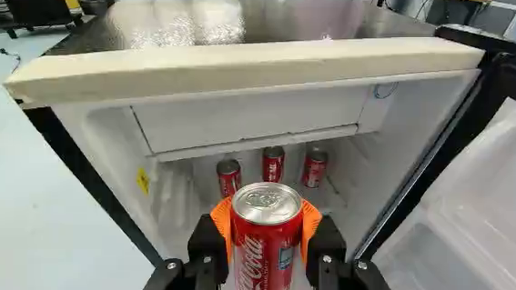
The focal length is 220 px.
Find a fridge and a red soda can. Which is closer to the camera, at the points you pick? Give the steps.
Fridge: at (430, 125), depth ≈ 30.4 cm
Red soda can: at (228, 167), depth ≈ 51.5 cm
Compare the depths: 30.4 < 51.5
Closer to the camera: fridge
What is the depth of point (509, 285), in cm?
22.3
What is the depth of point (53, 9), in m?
2.816
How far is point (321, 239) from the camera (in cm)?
13.7
